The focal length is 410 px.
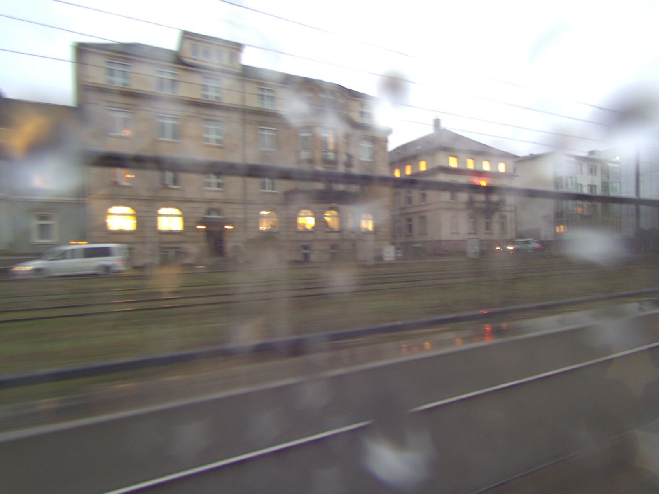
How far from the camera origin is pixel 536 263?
120 inches

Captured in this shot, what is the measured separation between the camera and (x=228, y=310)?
20.1 ft

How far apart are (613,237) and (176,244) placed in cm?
3502

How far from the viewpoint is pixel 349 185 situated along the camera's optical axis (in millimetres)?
41371

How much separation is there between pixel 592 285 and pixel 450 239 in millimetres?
46595

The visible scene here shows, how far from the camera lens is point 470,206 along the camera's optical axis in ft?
160

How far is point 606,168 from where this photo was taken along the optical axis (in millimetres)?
61091

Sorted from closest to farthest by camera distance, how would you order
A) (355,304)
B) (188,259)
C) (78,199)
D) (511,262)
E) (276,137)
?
(188,259)
(511,262)
(276,137)
(355,304)
(78,199)

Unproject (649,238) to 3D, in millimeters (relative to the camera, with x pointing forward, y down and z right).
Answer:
(3911, -86, 3215)

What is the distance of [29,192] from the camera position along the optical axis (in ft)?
100.0

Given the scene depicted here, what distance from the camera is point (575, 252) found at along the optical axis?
3.30 meters

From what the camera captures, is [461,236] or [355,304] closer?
[355,304]

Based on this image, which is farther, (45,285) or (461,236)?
(461,236)

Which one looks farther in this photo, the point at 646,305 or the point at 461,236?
the point at 461,236

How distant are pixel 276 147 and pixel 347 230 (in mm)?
36200

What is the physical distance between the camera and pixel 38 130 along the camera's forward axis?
30.4 meters

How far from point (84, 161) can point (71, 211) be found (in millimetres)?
3826

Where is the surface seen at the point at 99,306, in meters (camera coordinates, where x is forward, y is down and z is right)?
(7.08, 0.97, -3.89)

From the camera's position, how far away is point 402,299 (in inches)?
250

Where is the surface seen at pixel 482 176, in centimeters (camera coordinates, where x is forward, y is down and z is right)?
(5063, -858, 1948)

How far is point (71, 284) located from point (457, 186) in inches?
1735

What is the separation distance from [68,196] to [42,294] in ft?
84.3

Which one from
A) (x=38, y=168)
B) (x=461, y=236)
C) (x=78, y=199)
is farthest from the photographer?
(x=461, y=236)
